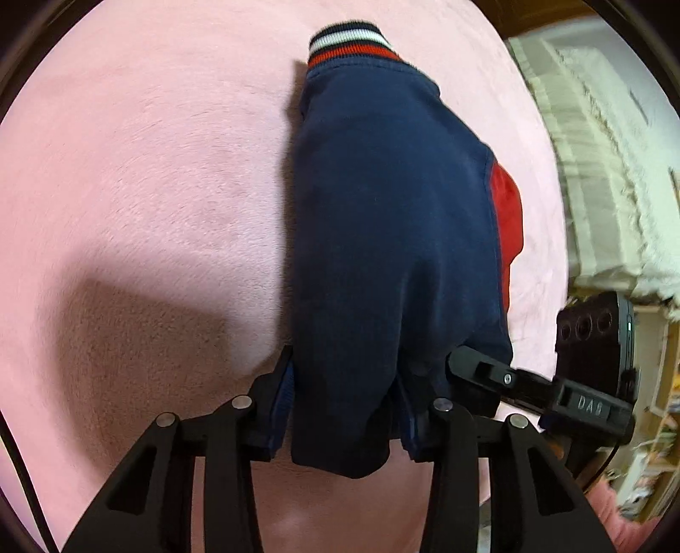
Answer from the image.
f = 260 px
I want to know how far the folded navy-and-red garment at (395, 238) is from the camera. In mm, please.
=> 97 mm
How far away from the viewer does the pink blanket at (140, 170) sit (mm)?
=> 87 mm
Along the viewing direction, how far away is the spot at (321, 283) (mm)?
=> 100 mm
